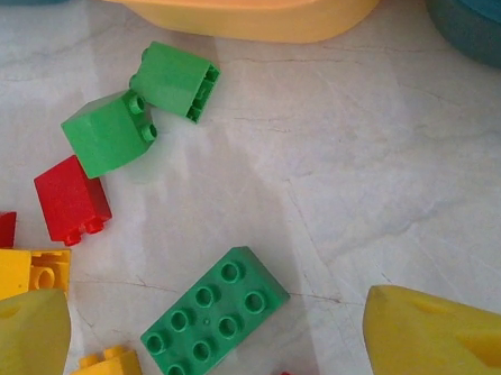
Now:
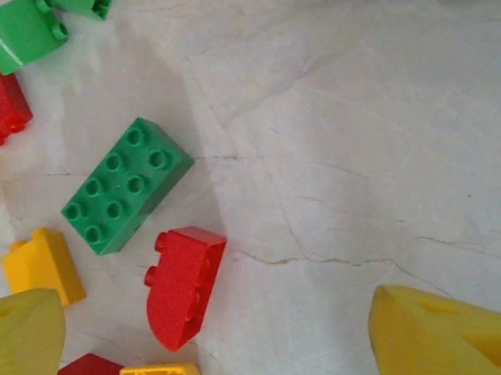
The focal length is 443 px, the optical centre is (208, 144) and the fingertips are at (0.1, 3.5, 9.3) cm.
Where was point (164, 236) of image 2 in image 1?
out of view
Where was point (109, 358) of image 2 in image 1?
out of view
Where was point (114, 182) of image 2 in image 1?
[202, 316]
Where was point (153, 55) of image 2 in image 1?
[248, 170]
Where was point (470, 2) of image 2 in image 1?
out of view
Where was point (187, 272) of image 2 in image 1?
out of view
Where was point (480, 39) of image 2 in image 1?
out of view
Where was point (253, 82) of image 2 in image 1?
[362, 218]
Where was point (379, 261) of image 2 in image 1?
out of view
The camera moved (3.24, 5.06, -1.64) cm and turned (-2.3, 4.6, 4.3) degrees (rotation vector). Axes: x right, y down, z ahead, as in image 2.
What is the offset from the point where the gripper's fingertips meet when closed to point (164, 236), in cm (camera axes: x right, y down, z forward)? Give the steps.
Same point in image 1: out of view, so can't triangulate
Depth by eye ≈ 19.5 cm
Right of the camera = (x - centre x) × depth / focal length = (164 - 208) × 19.5 / 443 = -1.9 cm
Down from the camera = (y - centre y) × depth / focal length = (236 - 144) × 19.5 / 443 = 4.0 cm
From the fingertips = (right, down, depth) - fingertips = (-1.9, 4.0, 19.5) - (0.1, 3.5, 9.3) = (-2.0, 0.5, 10.2) cm
Between the fingers? no
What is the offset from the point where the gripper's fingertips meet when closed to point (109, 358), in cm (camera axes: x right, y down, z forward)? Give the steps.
Same point in image 1: out of view, so can't triangulate
Depth by eye ≈ 22.3 cm
Right of the camera = (x - centre x) × depth / focal length = (109 - 208) × 22.3 / 443 = -5.0 cm
Down from the camera = (y - centre y) × depth / focal length = (358 - 144) × 22.3 / 443 = 10.8 cm
From the fingertips = (right, down, depth) - fingertips = (-5.0, 10.8, 22.3) - (0.1, 3.5, 9.3) = (-5.1, 7.3, 13.0) cm
Between the fingers? no
